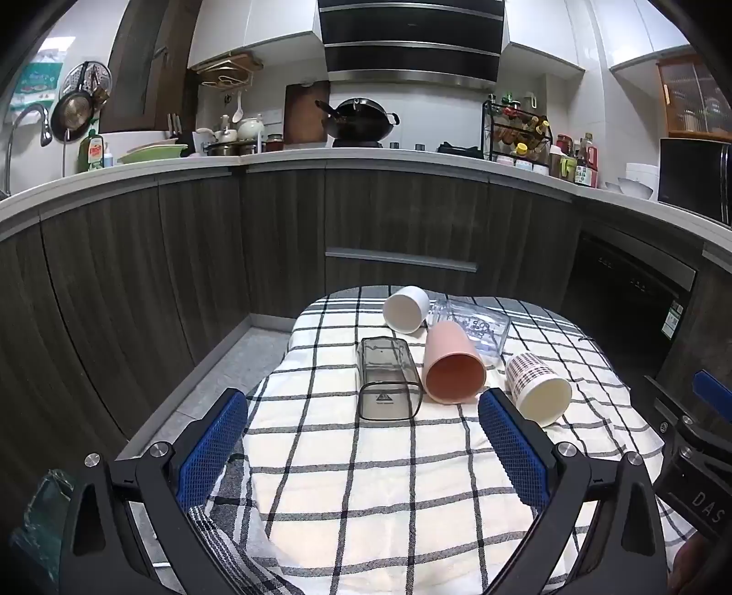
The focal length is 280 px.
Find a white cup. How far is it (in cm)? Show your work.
Pixel: (406, 309)
Endpoints: (385, 301), (426, 317)
Apparent size = sqrt((426 - 385)**2 + (317 - 301)**2) = 44 px
Physical size ~ 7.1 cm
Depth = focal length * physical size / apparent size = 280 * 7.1 / 44 = 45.2 cm
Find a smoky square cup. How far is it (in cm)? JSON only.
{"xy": [387, 380], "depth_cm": 34.7}
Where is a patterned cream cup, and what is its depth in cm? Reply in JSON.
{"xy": [538, 384], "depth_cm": 25.3}
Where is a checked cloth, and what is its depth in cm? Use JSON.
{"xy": [389, 480], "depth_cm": 22.4}
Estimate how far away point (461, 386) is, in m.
0.32
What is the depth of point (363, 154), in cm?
87.4
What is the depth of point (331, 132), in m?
1.09
